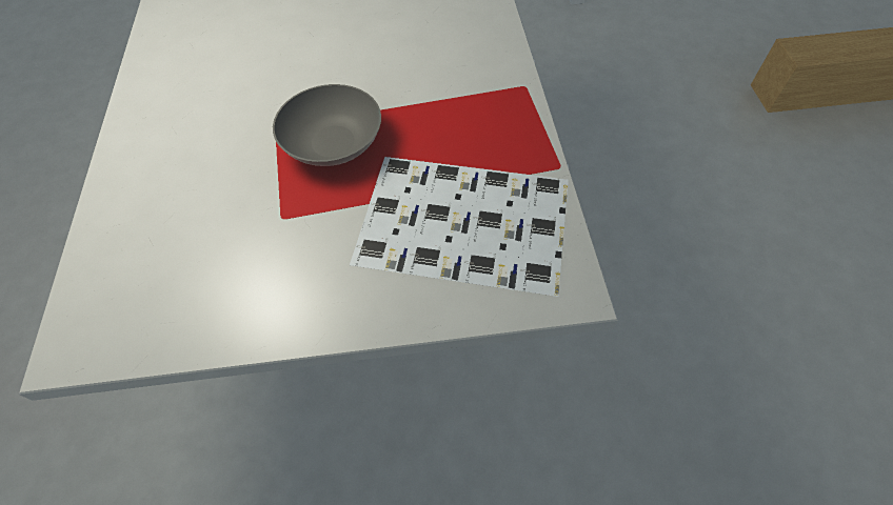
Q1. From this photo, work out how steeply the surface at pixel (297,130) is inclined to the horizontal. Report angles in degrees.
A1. 40 deg

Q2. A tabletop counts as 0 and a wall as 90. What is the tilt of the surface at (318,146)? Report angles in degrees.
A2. 0 deg

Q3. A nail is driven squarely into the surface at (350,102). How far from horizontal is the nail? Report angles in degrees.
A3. 37 deg

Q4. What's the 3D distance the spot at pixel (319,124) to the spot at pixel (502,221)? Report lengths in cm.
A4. 36 centimeters

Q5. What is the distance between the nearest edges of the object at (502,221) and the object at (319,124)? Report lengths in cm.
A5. 3 centimeters

